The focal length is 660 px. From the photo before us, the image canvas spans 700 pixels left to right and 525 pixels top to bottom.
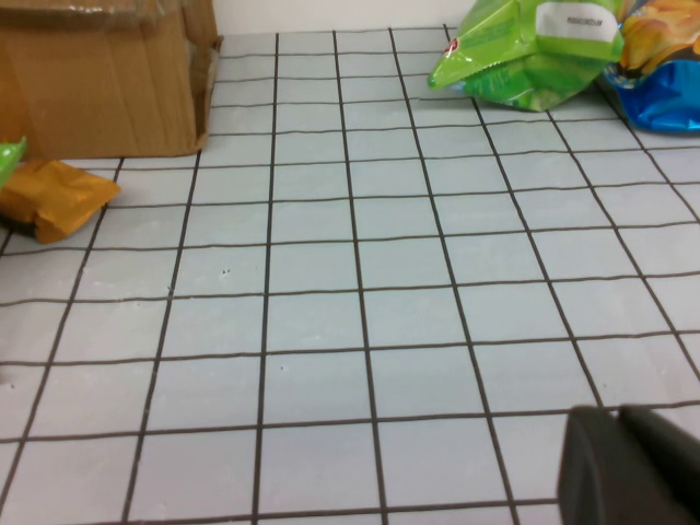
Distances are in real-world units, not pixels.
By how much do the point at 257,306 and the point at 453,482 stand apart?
0.434 feet

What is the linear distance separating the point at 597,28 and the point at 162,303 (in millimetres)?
315

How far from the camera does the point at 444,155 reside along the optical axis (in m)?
0.443

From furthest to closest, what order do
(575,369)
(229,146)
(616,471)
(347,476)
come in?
(229,146), (575,369), (347,476), (616,471)

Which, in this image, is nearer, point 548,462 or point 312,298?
point 548,462

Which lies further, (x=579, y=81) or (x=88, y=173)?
(x=579, y=81)

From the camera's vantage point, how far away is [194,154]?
1.434 ft

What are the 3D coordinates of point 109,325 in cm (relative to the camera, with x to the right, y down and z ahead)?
(-11.8, 2.4, 33.2)

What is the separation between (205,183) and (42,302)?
123 mm

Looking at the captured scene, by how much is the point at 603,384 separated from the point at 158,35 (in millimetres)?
296

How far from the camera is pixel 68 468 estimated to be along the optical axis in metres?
0.276

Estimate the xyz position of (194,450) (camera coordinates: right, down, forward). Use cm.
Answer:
(-6.5, 7.4, 28.3)

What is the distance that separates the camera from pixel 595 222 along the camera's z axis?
0.397 metres

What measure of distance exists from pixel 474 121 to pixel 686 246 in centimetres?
16.6

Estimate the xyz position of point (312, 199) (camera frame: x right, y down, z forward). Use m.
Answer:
(-0.021, -0.048, 0.407)

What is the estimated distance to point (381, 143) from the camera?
45.2 centimetres

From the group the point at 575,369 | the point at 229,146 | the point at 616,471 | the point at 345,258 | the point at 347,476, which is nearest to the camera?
the point at 616,471

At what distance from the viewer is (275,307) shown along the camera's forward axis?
1.121 feet

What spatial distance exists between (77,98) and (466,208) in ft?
0.789

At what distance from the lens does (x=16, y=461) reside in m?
0.278

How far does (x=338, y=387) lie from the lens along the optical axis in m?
0.307

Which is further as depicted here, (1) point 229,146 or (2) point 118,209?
(1) point 229,146

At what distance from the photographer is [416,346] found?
32.6cm
